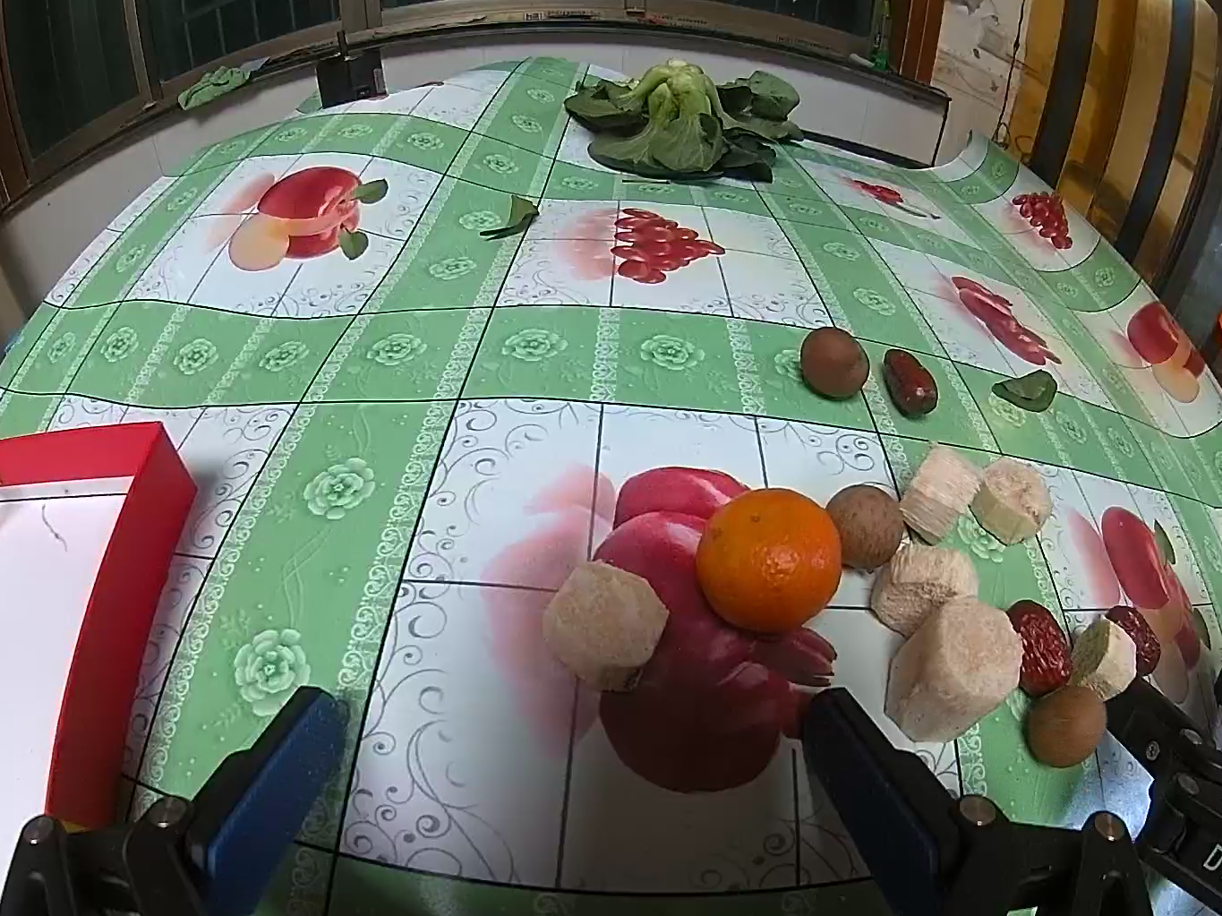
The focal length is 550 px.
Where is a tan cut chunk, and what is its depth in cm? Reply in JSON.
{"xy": [602, 624], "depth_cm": 11.1}
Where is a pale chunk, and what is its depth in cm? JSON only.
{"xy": [920, 576], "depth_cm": 11.3}
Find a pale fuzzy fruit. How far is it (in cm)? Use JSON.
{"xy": [1010, 503], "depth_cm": 13.2}
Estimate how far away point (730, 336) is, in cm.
19.4
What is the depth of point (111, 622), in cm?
9.9
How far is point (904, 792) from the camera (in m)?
0.068
